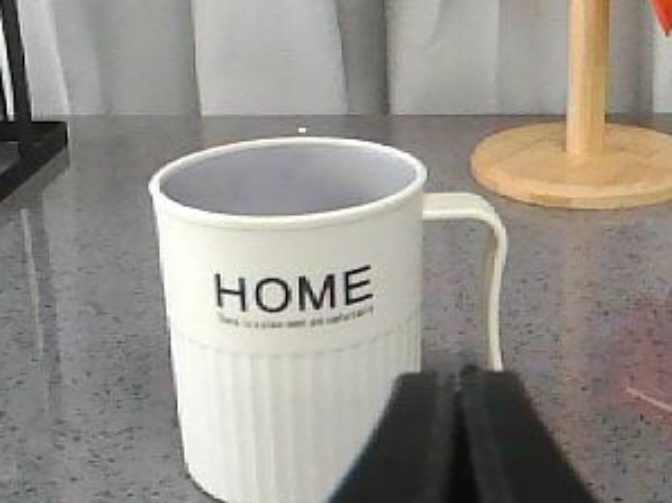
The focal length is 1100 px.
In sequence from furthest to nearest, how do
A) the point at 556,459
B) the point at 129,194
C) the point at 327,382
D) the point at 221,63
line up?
the point at 221,63 > the point at 129,194 > the point at 327,382 > the point at 556,459

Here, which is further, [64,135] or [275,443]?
[64,135]

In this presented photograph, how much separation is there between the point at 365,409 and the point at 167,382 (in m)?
0.118

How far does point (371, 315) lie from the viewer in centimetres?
32.3

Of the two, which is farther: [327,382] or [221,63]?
[221,63]

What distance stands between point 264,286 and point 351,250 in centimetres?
2.6

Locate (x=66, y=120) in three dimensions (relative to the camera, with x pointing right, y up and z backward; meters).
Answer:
(-0.183, 0.091, -0.779)

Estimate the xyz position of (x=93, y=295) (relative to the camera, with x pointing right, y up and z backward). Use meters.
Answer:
(-0.106, -0.019, -0.504)

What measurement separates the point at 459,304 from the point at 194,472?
15.9 centimetres

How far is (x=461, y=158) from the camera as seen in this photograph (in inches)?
26.35

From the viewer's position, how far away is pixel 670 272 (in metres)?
0.497

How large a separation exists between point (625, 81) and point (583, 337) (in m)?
0.352

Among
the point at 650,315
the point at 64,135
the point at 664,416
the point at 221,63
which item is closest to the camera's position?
the point at 664,416

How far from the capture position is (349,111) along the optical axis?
785 millimetres

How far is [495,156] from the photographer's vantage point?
63.2cm

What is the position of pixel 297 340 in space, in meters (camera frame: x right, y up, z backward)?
(-0.011, -0.025, -0.319)

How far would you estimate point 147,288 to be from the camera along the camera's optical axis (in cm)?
50.7

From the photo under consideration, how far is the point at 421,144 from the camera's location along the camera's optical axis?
0.696 metres

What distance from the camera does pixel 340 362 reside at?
0.324 meters

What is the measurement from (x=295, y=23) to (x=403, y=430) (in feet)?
2.227

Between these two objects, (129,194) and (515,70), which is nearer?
(129,194)

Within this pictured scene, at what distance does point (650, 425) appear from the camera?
38.0cm

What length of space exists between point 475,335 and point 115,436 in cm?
14.5
